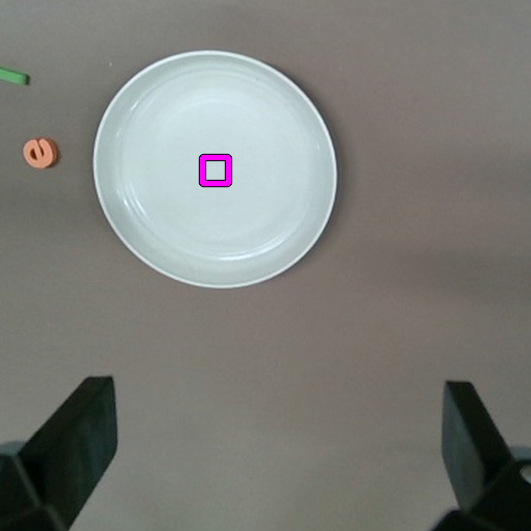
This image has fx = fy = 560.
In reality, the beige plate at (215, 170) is 19.9 centimeters wide.
